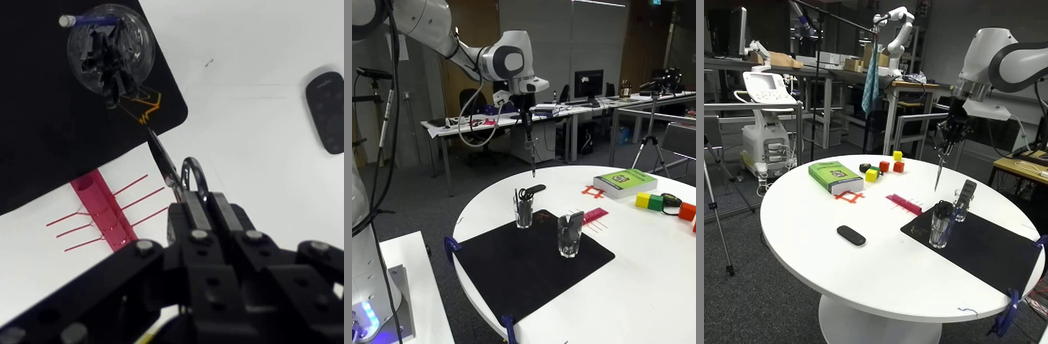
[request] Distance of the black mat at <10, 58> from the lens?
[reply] approx. 43.8 centimeters
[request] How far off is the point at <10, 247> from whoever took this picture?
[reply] approx. 56.0 centimeters
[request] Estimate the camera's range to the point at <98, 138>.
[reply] approx. 50.4 centimeters
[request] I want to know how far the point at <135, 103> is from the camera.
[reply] approx. 49.0 centimeters
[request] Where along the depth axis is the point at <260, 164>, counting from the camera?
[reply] approx. 56.4 centimeters
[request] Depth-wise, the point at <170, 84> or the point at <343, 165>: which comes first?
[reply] the point at <170, 84>
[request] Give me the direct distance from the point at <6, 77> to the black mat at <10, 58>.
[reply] approx. 2.4 centimeters
